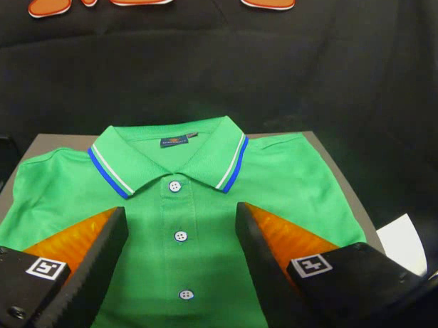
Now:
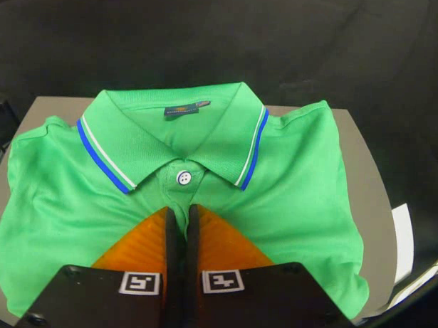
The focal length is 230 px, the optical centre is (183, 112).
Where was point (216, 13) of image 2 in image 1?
[195, 57]
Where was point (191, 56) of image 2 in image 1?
[176, 99]
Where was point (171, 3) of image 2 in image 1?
[155, 51]
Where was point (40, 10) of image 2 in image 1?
[38, 57]
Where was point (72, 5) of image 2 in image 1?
[67, 53]
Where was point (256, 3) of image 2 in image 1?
[230, 45]
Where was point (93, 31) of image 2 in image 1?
[87, 78]
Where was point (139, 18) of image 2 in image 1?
[127, 66]
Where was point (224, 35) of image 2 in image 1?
[205, 78]
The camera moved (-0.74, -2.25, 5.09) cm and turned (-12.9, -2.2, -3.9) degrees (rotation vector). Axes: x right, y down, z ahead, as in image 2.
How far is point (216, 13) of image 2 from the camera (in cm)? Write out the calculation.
Same point in image 1: (195, 57)
Lens distortion: too large to triangulate
Depth by eye ≈ 49.6 cm
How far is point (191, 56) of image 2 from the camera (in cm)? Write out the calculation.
Same point in image 1: (176, 99)
Lens distortion: too large to triangulate
Depth by eye ≈ 59.3 cm
